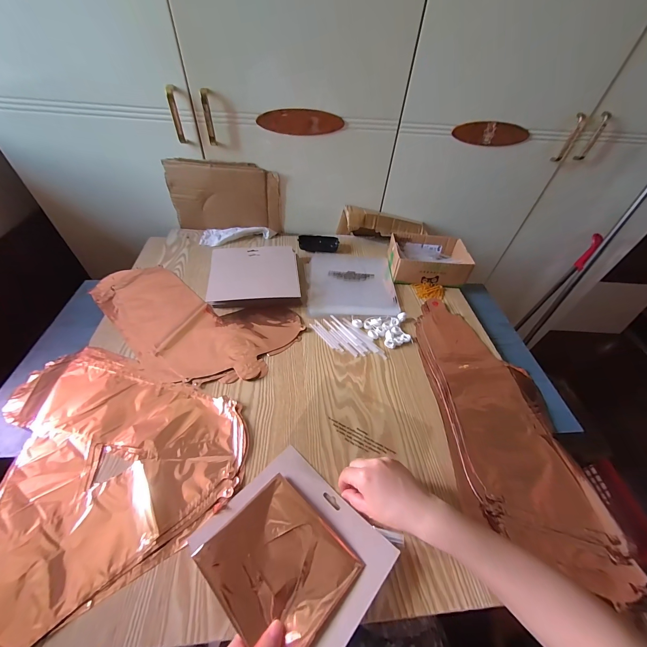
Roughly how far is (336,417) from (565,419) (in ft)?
1.410

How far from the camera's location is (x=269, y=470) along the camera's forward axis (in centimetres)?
40.6

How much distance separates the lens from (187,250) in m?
0.748

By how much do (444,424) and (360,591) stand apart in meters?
0.262

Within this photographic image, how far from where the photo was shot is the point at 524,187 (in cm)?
81.1

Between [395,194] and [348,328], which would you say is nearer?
[348,328]

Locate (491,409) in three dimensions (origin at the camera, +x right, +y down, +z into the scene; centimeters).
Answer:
(29.3, 15.0, 48.8)

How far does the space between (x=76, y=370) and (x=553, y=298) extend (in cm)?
142.2

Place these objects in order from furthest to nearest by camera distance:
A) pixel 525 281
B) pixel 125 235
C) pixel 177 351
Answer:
pixel 525 281, pixel 125 235, pixel 177 351

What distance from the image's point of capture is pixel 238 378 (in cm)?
50.6

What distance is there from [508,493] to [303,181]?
0.780m

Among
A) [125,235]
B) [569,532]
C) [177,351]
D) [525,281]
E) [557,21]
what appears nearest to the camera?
[569,532]

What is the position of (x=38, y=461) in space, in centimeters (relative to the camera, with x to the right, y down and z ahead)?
(-39.2, 19.0, 38.6)

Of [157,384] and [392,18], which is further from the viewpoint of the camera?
[392,18]

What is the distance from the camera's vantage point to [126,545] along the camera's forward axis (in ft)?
1.106

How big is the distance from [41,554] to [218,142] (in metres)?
0.768

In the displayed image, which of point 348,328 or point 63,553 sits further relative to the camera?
point 348,328

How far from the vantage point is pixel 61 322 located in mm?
599

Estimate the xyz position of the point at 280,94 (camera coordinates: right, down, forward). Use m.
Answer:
(-0.097, -0.518, 0.633)

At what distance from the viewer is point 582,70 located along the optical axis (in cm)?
61.9

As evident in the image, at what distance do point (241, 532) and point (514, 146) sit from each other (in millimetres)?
1011

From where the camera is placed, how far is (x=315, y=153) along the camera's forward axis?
703mm

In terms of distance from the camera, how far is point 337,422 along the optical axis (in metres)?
0.460
